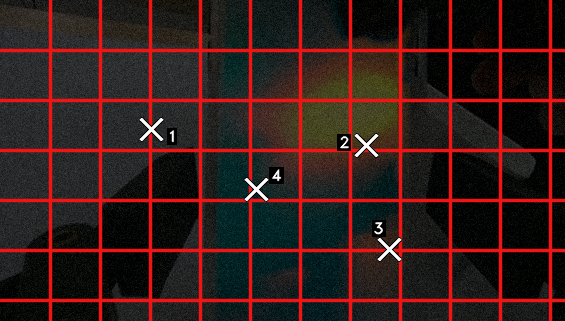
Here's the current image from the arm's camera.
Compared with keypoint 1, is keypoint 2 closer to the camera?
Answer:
Yes
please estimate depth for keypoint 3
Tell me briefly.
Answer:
Roughly 3.4 inches.
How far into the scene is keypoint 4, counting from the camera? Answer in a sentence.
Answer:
Keypoint 4 sits about 3.4 inches away.
